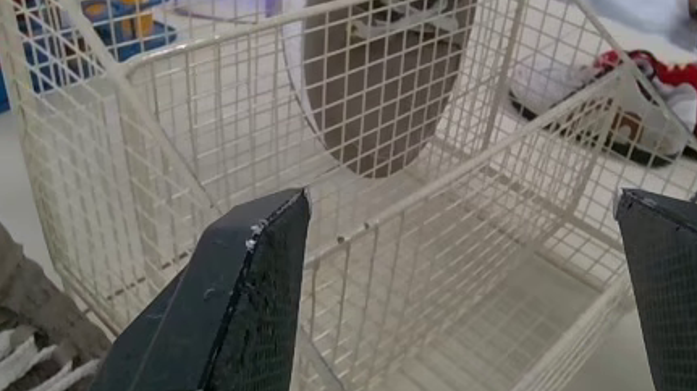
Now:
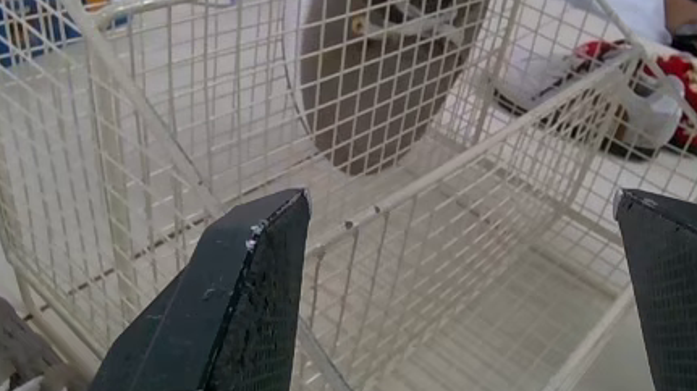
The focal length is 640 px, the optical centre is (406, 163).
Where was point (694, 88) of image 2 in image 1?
out of view
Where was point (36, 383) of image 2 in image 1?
[94, 364]
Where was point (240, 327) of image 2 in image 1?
on the gripper
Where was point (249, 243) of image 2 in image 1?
on the gripper
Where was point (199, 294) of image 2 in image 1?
on the gripper
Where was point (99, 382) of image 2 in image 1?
on the gripper
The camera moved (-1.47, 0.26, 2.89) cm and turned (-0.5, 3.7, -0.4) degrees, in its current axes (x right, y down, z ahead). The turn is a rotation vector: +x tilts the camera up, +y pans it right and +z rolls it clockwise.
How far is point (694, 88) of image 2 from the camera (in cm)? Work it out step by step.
Match in image 1: out of view, so can't triangulate
Estimated depth: about 53.0 cm
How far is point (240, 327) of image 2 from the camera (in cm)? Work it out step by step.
Match in image 1: it moves with the camera, so can't triangulate
Estimated depth: about 6.5 cm
